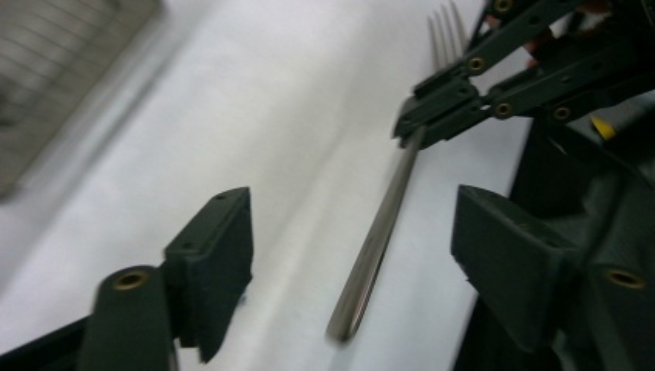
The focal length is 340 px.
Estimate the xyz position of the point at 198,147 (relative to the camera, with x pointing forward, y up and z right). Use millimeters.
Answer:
(192, 22, -74)

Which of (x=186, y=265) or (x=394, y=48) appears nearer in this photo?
(x=186, y=265)

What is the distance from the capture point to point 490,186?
21.4cm

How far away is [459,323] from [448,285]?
0.86 inches

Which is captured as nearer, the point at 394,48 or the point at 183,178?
the point at 183,178

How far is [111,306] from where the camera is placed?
5.7 cm

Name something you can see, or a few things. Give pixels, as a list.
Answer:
- metal fork (379,232)

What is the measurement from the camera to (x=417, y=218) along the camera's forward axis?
0.662ft

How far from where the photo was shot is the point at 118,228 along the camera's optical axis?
17.5 centimetres

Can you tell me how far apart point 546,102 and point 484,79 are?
0.350ft

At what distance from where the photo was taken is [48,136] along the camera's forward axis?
0.17m

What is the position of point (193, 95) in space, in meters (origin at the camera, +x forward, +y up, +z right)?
(0.200, 0.054, -0.080)

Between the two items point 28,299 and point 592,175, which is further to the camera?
point 592,175

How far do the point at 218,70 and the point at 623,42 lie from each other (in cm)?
19.4

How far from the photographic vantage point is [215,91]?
202mm

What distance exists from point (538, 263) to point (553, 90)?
9.6 centimetres

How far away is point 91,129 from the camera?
18.5 centimetres

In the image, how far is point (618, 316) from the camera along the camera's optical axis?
5.4 centimetres
